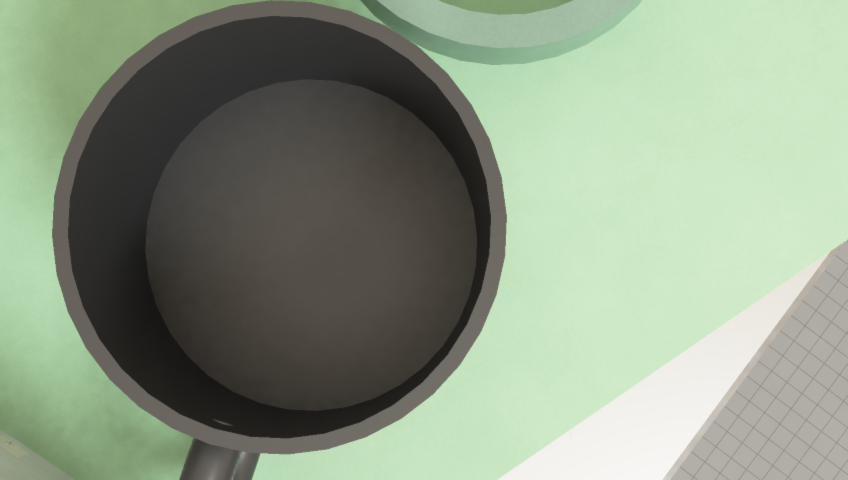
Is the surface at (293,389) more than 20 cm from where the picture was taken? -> yes
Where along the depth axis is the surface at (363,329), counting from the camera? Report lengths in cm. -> 36.3 cm
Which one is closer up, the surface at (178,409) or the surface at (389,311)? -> the surface at (178,409)
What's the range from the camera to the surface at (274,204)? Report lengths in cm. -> 36.5 cm
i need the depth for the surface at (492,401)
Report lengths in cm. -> 36.7 cm
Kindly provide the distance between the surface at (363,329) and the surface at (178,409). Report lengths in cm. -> 8.2 cm
